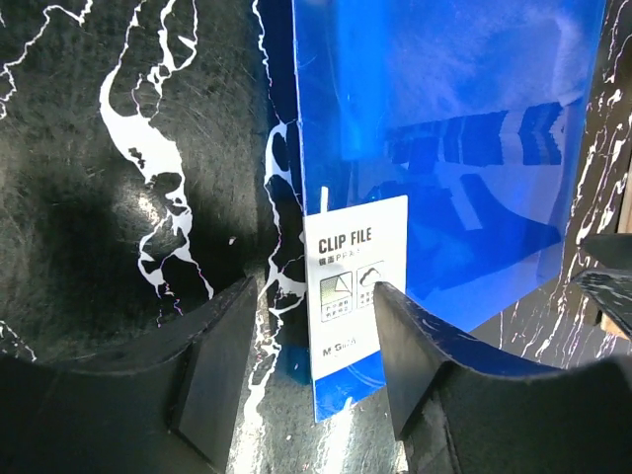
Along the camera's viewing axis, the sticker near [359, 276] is 16.3 cm out.
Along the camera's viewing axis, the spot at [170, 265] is 13.3 cm out.
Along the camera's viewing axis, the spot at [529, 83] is 22.3 cm out.
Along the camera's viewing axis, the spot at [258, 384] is 16.9 cm out.
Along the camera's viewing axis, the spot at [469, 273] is 23.0 cm out.
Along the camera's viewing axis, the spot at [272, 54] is 13.5 cm out.
